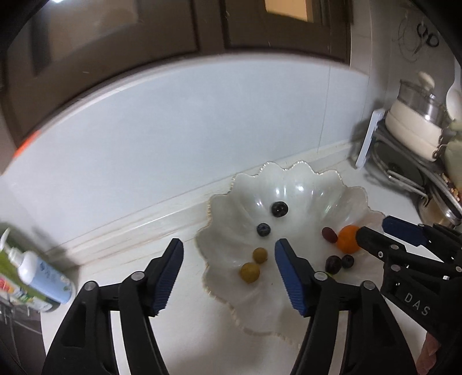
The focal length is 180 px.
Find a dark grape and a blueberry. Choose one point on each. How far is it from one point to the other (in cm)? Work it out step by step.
Dark grape: pixel (279, 208), depth ≈ 29.0 cm
Blueberry: pixel (263, 229), depth ≈ 27.3 cm
Difference across the image ≈ 4.4 cm
Depth difference = 29.0 - 27.3 = 1.7 cm
Straight-line distance = sqrt(difference across the image^2 + depth difference^2) = sqrt(4.4^2 + 1.7^2) = 4.7 cm
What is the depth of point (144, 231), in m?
0.282
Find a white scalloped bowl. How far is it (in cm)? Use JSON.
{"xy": [300, 182], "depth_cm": 30.4}
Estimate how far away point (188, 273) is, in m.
0.254
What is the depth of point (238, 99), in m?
0.217
